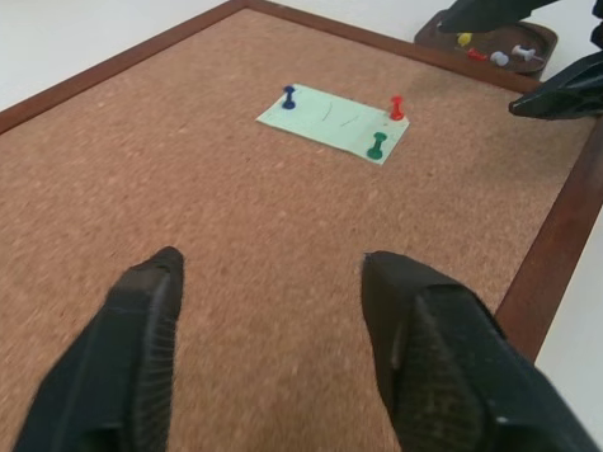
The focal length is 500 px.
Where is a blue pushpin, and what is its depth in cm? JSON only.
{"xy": [288, 103], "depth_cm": 29.7}
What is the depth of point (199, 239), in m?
0.221
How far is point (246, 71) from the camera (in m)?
0.329
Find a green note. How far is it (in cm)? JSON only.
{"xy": [334, 121], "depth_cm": 28.6}
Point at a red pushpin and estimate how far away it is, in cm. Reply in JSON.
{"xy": [396, 114], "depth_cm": 28.5}
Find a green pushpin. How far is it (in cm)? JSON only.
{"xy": [373, 152], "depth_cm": 25.9}
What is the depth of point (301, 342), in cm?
18.3
